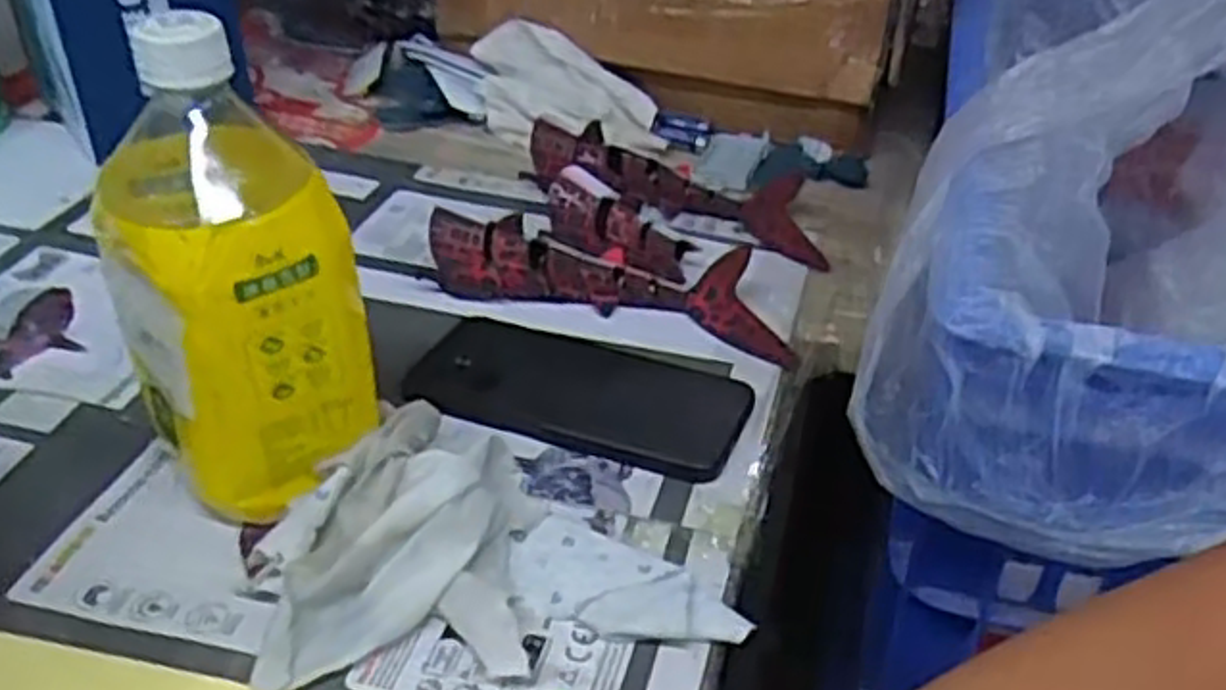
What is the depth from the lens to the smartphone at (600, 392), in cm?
56.9
